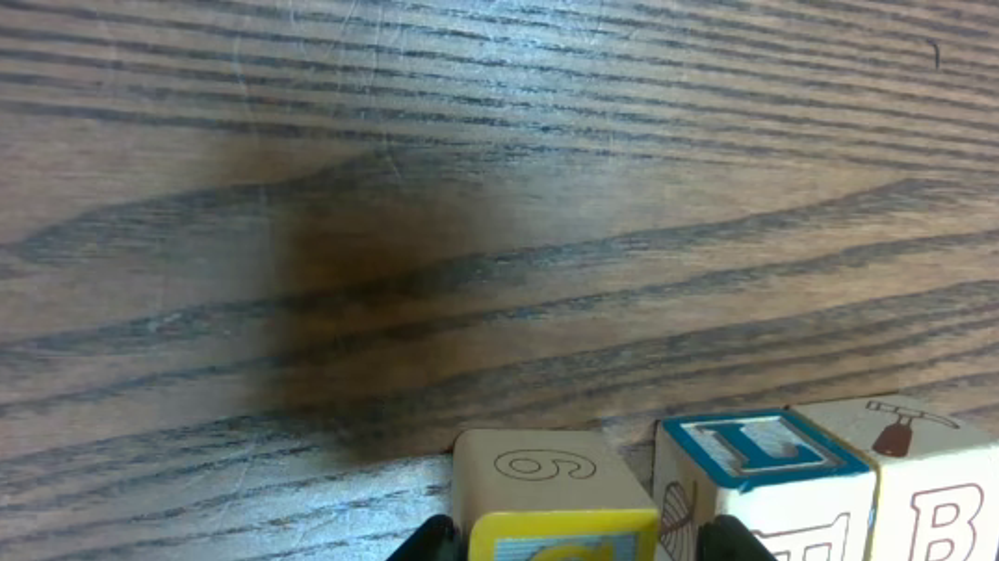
1. Would turning the camera right swing it toward or away from the whitish block at column 946, row 465?
toward
2. Suppose the whitish block at column 946, row 465 slid a tiny bit right within the picture. Would its on-screen distance from the yellow-faced block at column 554, row 508 grow?
yes
